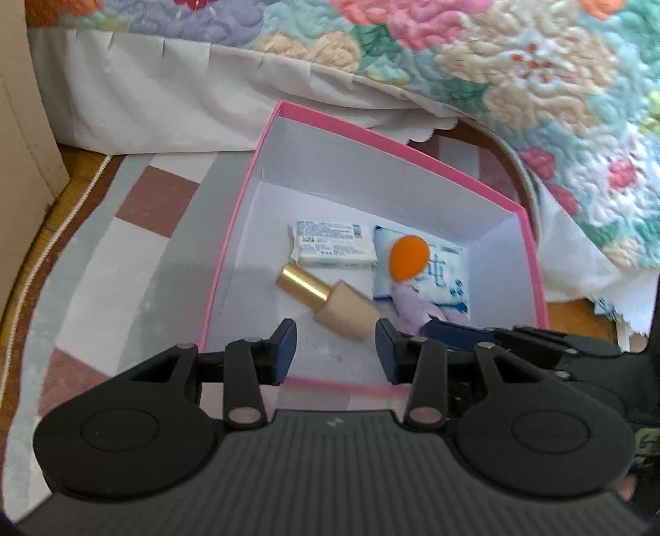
Which side of the gold cap at (296, 281), right or left as the camera sees it, would you poke so that it slides farther from the orange ball?
right
Which piece, left or right, would the orange ball land in if the picture were sliced top to bottom at a point between the gold cap at (296, 281) and the orange ball?
right
